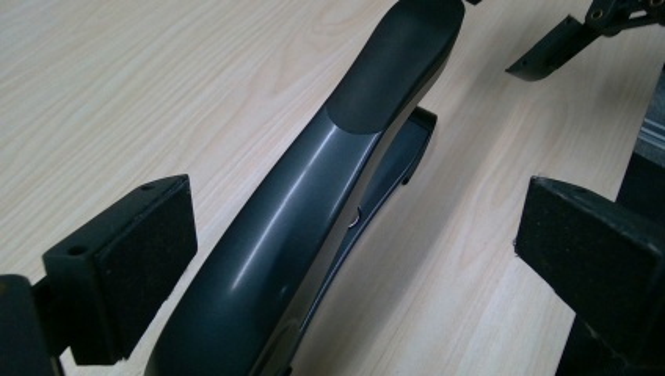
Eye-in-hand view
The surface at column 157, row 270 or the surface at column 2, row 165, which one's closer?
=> surface at column 157, row 270
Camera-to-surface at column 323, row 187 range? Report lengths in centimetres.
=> 12.4
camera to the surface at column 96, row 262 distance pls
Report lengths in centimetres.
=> 5.8
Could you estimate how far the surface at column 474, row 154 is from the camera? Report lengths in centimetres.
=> 23.9
